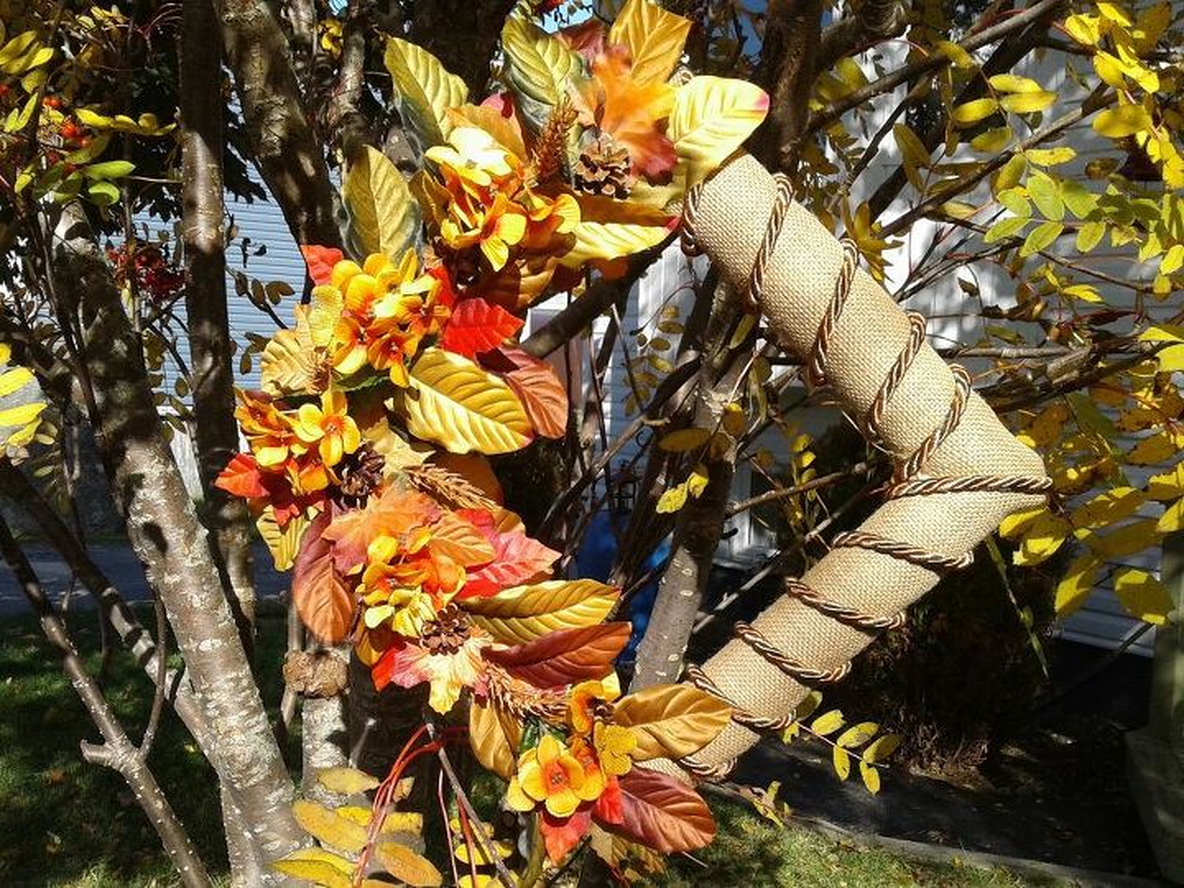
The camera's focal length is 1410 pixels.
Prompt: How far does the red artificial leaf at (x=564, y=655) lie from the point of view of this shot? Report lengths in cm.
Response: 94.0 cm.

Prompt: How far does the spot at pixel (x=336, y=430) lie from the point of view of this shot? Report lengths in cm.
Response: 95.1 cm.

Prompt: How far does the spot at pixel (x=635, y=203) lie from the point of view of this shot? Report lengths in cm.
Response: 97.9 cm.

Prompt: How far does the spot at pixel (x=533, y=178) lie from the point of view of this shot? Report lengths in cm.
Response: 97.1 cm.

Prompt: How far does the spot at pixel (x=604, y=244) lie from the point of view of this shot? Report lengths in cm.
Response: 97.8 cm.

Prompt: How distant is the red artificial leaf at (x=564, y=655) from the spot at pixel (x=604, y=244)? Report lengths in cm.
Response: Straight line: 28.3 cm.

